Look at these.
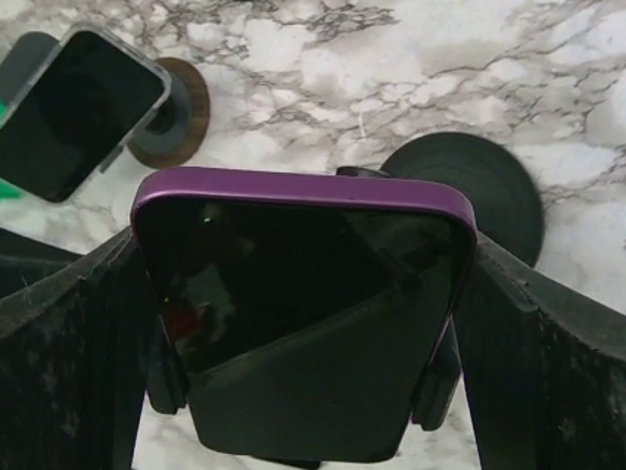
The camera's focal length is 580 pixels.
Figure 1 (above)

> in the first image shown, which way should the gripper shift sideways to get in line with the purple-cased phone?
left
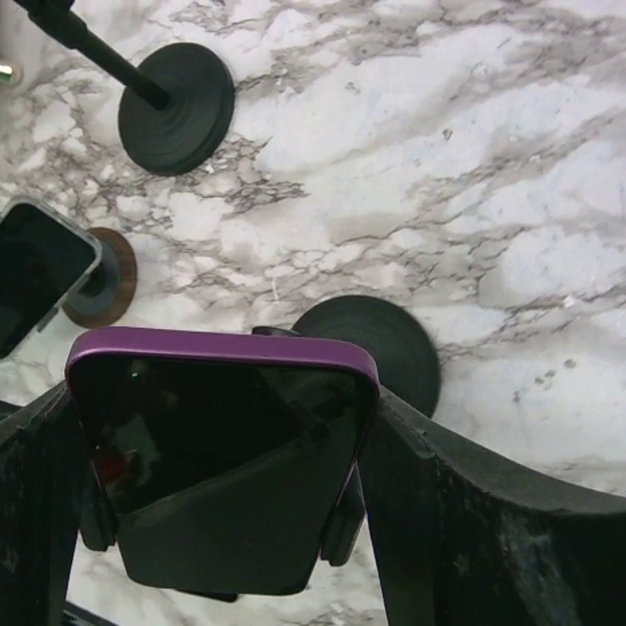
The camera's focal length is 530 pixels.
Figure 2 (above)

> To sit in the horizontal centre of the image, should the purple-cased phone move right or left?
right
